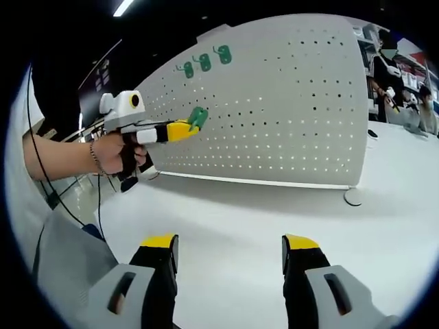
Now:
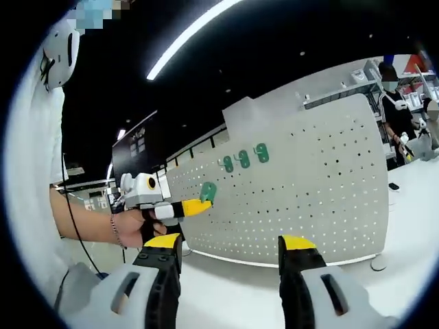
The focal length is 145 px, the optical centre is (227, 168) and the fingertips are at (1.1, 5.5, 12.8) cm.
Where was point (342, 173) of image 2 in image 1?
[316, 95]
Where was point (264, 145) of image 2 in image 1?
[227, 47]
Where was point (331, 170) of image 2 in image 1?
[304, 89]
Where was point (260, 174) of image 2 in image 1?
[221, 77]
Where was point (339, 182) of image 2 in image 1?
[312, 104]
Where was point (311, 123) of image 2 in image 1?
[283, 28]
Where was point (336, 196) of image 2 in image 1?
[307, 118]
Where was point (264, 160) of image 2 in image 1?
[226, 61]
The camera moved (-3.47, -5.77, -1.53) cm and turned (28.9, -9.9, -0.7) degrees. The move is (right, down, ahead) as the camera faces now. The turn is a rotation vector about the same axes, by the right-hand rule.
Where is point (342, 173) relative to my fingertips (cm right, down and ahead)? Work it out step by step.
In image 1: (316, 95)
Lens distortion: too large to triangulate
Depth by eye: about 22.0 cm
Right of the camera: about 22.6 cm
Down from the camera: about 0.9 cm
From the fingertips = (right, down, depth) - fingertips = (22.6, 0.9, 22.0) - (1.1, 5.5, 12.8) = (21.5, -4.6, 9.2) cm
If I closed now, would that point be between the fingertips? no
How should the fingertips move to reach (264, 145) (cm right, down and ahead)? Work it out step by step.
In image 1: (227, 47)
Lens distortion: too large to triangulate
Depth by eye: about 31.9 cm
Right of the camera: about 8.3 cm
Down from the camera: about -5.2 cm
From the fingertips = (right, down, depth) - fingertips = (8.3, -5.2, 31.9) - (1.1, 5.5, 12.8) = (7.2, -10.7, 19.1) cm
If I closed now, would that point be between the fingertips? no
